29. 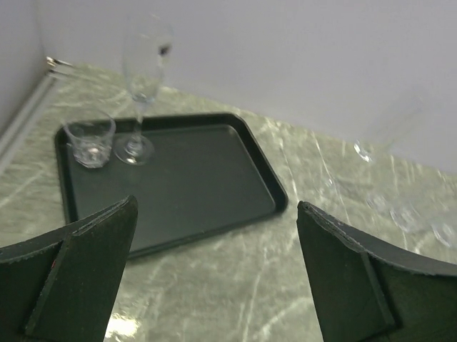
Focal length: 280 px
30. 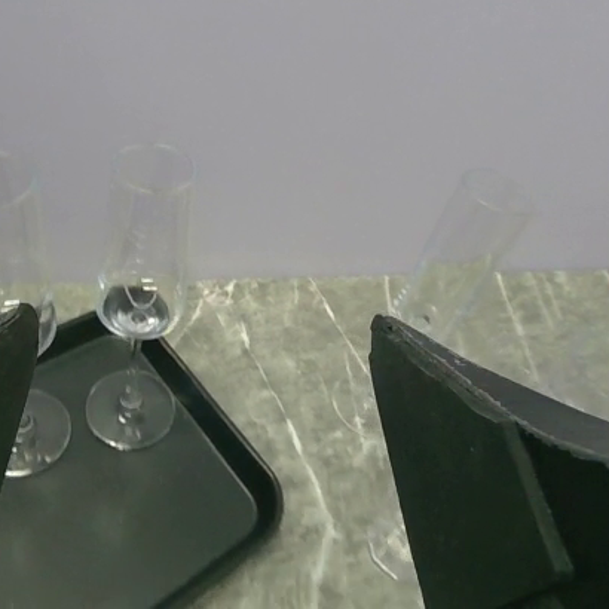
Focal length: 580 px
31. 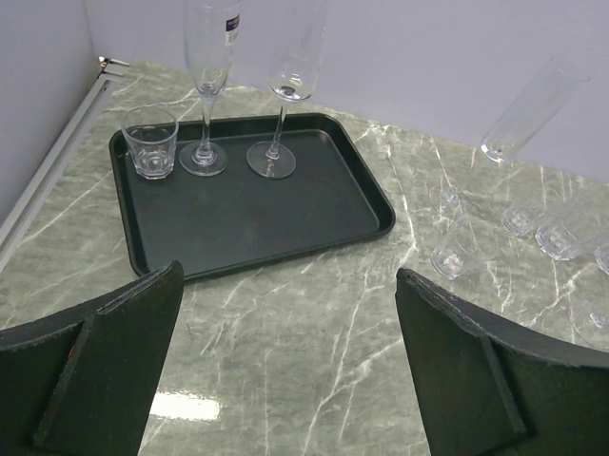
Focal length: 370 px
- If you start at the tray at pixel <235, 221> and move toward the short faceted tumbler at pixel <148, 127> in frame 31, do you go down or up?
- Up.
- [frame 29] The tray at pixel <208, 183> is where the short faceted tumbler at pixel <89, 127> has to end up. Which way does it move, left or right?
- Right.
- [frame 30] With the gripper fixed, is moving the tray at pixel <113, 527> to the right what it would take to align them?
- Yes.
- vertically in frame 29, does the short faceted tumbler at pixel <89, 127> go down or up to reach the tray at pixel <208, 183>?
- Down.
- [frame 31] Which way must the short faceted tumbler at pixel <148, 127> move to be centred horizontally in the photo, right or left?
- Right.
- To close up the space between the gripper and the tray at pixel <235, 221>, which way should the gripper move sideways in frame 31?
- Left.
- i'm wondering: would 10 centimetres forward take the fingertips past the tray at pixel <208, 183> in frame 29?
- No.
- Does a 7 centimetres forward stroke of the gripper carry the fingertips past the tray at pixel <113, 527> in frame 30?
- Yes.
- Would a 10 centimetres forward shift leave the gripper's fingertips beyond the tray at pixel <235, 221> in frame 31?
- No.
